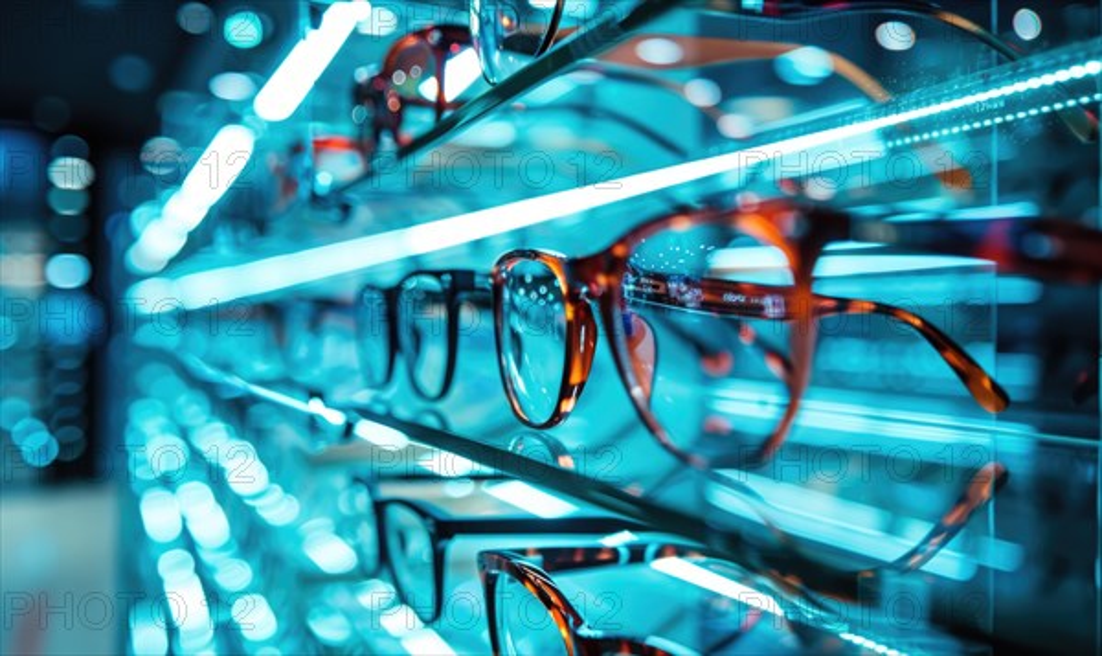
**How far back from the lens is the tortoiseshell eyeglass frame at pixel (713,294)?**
Somewhere near 0.42 metres.

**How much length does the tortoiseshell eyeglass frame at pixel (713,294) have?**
It's 0.14 metres long.

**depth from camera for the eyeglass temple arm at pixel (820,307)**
The eyeglass temple arm at pixel (820,307) sits about 0.39 metres away.

